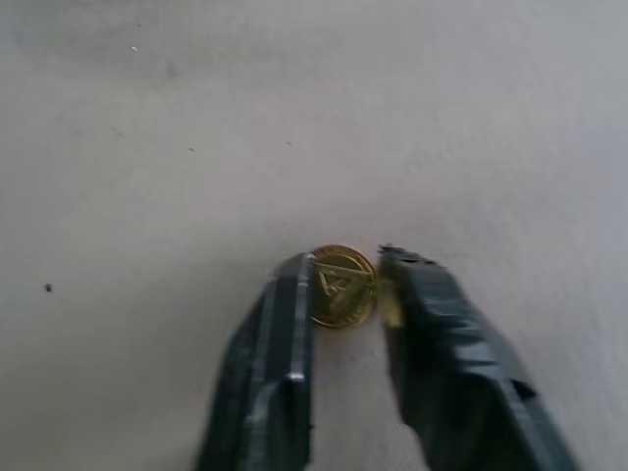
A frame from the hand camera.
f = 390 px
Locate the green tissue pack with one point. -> not found
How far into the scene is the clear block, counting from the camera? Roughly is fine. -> not in frame
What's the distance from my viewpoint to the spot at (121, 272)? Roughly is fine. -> 10 cm
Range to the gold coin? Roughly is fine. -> 10 cm
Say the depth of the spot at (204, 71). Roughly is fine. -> 13 cm
